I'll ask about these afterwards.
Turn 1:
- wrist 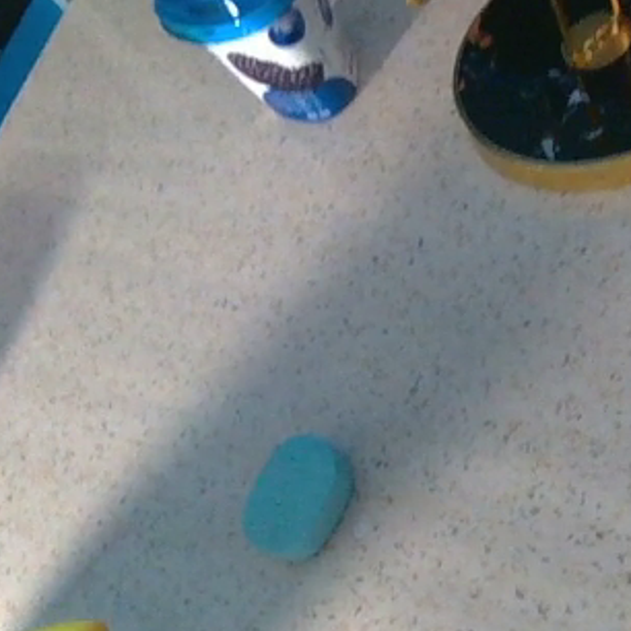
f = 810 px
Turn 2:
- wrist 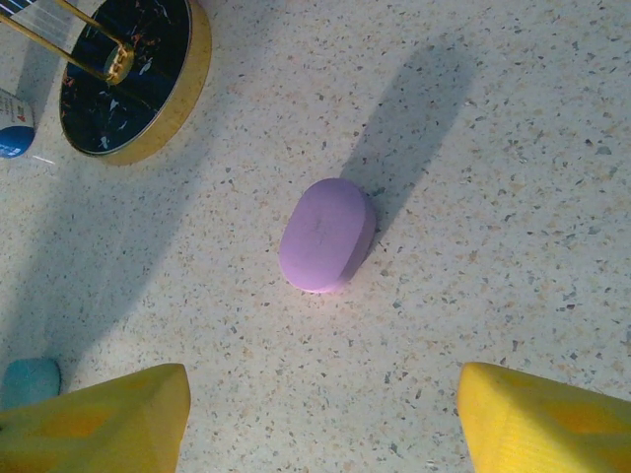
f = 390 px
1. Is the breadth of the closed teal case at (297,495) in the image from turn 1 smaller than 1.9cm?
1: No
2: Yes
1
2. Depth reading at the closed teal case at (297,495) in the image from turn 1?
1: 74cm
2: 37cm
2
